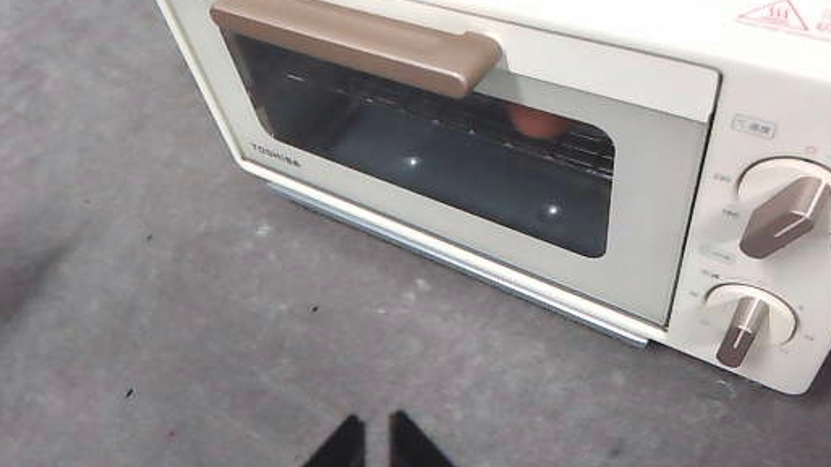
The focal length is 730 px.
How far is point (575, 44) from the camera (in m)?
0.264
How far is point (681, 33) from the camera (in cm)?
24.3
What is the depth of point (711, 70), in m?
0.240
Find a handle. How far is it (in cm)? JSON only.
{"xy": [436, 60], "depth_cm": 28.2}
